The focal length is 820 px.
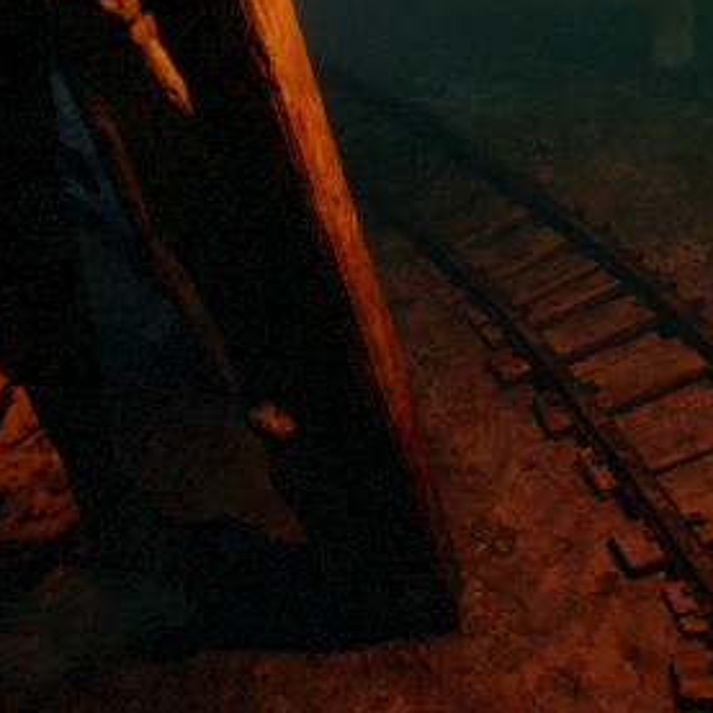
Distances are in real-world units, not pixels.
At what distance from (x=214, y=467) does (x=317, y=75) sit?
4.21m

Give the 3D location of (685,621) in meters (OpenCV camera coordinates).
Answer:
(1.25, 1.00, 3.32)

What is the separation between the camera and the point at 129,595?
370 cm

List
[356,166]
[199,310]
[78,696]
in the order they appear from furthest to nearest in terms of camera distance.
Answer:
1. [356,166]
2. [199,310]
3. [78,696]

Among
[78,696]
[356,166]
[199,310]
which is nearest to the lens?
[78,696]

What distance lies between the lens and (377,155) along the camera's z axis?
244 inches

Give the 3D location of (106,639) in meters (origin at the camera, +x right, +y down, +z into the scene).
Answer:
(-1.17, 1.30, 3.86)

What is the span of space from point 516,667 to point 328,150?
2344 millimetres

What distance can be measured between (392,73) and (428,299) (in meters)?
3.18

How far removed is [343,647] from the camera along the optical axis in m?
3.68

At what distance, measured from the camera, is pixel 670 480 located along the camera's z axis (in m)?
3.84

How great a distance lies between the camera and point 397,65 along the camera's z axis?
24.1 feet

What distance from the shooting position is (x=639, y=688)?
10.8 ft

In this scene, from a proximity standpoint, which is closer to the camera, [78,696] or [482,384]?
[78,696]

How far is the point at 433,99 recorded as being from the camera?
6767 millimetres

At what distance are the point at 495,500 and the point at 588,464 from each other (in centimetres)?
45

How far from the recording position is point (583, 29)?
7.01m

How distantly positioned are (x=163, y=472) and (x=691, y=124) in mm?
4124

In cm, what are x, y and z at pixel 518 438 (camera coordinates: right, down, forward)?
(80, 39, 421)

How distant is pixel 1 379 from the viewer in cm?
254

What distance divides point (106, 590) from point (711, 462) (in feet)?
9.04
